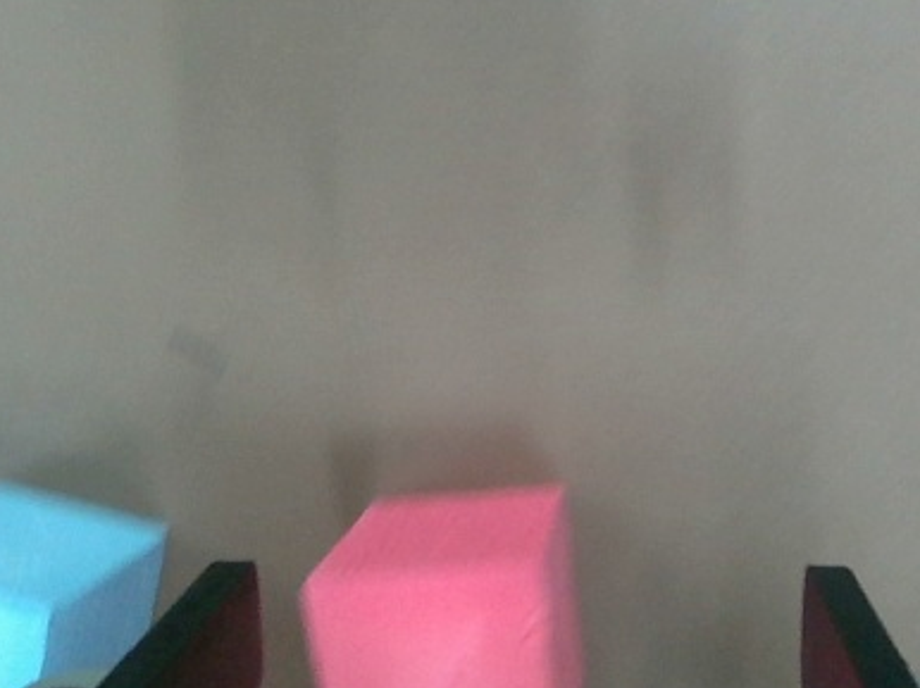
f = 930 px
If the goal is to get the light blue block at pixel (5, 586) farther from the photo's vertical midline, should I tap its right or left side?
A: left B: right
B: right
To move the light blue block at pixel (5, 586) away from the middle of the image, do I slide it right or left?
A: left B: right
A: left
